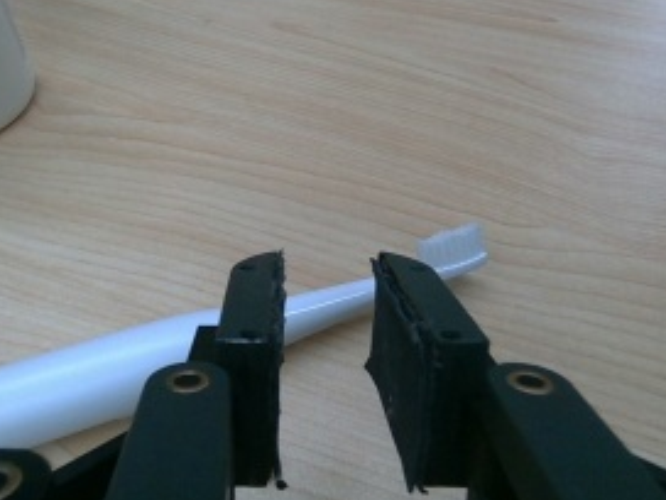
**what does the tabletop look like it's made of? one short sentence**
It looks like light wood or a wood-grain laminate.

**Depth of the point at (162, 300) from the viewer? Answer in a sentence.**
The camera is separated from the point at (162, 300) by 18.2cm.

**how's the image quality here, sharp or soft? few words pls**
A bit soft and grainy

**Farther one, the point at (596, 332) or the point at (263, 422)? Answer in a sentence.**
Of the point at (596, 332) and the point at (263, 422), the more remote from the camera is the point at (596, 332).

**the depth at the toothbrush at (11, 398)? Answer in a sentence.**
The estimated depth of the toothbrush at (11, 398) from the camera is 13.9cm.

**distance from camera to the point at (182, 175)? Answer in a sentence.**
From where the picture was taken, the point at (182, 175) is about 21.7cm away.

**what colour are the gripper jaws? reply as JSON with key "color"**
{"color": "black"}

